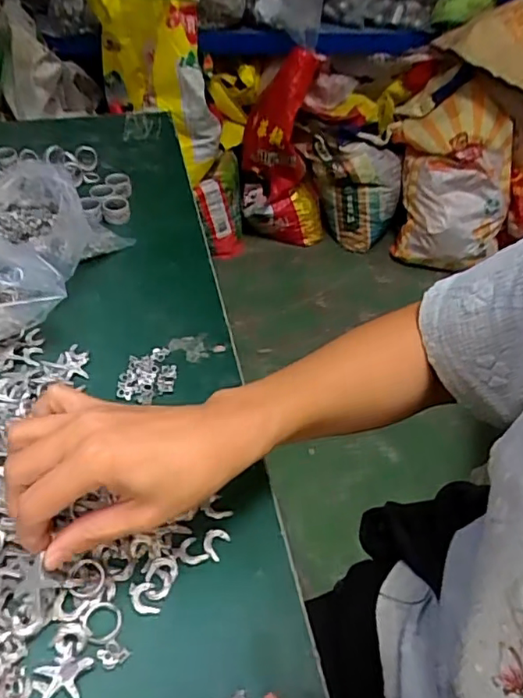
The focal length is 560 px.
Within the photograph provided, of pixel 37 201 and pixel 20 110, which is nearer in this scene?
pixel 37 201

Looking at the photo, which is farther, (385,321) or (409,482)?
(409,482)

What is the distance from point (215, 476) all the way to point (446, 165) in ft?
5.295

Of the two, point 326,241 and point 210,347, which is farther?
point 326,241

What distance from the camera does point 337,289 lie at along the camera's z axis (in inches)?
67.46

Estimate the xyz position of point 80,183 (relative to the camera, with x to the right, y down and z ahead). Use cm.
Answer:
(-20.7, -19.0, 64.0)

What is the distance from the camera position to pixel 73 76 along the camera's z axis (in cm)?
153.0

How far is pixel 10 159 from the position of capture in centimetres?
64.5

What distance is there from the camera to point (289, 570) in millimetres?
341

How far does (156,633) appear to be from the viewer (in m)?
0.310

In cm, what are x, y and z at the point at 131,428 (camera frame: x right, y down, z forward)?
(-6.4, 3.9, 27.6)

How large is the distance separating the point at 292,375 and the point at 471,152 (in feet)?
4.982

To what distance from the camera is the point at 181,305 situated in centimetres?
51.6

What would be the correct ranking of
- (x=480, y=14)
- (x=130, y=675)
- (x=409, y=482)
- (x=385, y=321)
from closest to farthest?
(x=130, y=675) < (x=385, y=321) < (x=409, y=482) < (x=480, y=14)

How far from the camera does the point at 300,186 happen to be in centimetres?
179.4

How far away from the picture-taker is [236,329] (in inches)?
62.74

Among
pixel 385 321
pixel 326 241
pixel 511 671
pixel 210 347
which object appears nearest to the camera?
pixel 511 671

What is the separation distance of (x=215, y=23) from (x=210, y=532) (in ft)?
5.075

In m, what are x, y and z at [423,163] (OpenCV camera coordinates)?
(0.495, -0.567, 1.710)

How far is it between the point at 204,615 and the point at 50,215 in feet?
1.314

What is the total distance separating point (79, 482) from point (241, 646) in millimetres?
137

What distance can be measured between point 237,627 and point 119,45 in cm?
142.2

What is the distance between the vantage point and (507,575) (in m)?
0.241
